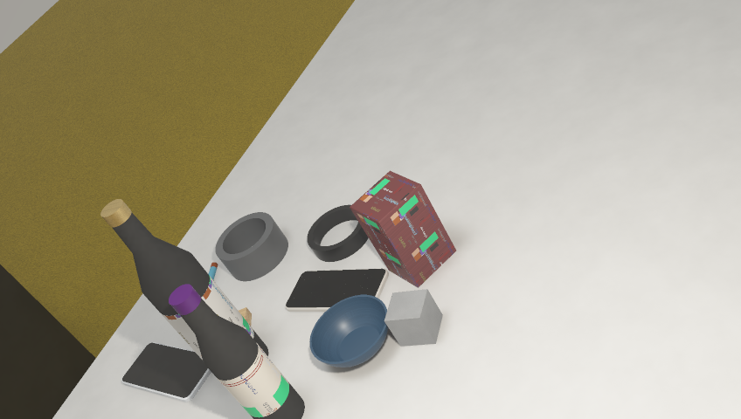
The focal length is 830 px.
Find the real distance, not the image one, between the point at x=390, y=319 and the phone at x=168, y=372. Use a full sentence.
=> Taking depth into account, the point at x=390, y=319 and the phone at x=168, y=372 are 37 cm apart.
Find the real distance, not the image one, between the point at x=6, y=395 and the point at x=364, y=275. Use a full sentence.
=> Taking depth into account, the point at x=6, y=395 and the point at x=364, y=275 are 153 cm apart.
Find the real distance, not the image one, between the point at x=416, y=284 and the point at x=298, y=413. Use a full sentence.
=> Taking depth into account, the point at x=416, y=284 and the point at x=298, y=413 are 22 cm apart.
Find the real distance, not the image one, between the point at x=102, y=25 and the point at x=38, y=353. Use a full sentence.
=> Taking depth into account, the point at x=102, y=25 and the point at x=38, y=353 are 318 cm apart.
is the phone at x=168, y=372 further away than 150 cm from cam
Reply YES or NO.
=> NO
camera to the point at x=6, y=395 distance pls
Use a full sentence.
=> In camera coordinates, the point at x=6, y=395 has a depth of 225 cm.
What distance is the point at x=364, y=275 from the camera at? Tell me briefly.
=> The scene depth at the point at x=364, y=275 is 114 cm.
